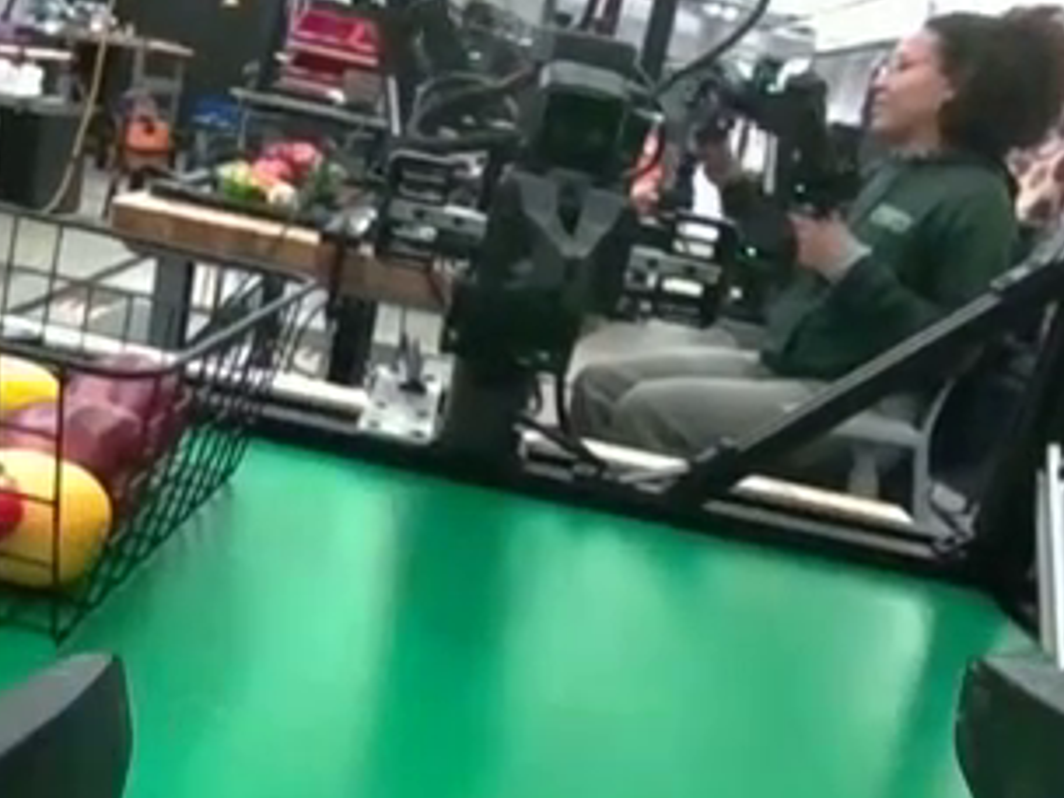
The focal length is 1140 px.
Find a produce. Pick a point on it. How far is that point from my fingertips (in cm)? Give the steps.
Where the fingertips would meet: at (560, 718), depth ≈ 11.0 cm
Produce: at (22, 509), depth ≈ 45.6 cm
Ahead = object depth − fingertip depth = 45.6 − 11.0 = 34.6 cm
Right of the fingertips ≈ -18.4 cm
Down from the fingertips ≈ -2.3 cm
Total distance = √(ahead² + right² + down²) = √(34.6² + (-18.4)² + (-2.3)²) = 39.3 cm
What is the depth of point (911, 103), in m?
2.019
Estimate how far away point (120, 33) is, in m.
4.852
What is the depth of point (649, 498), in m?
0.752
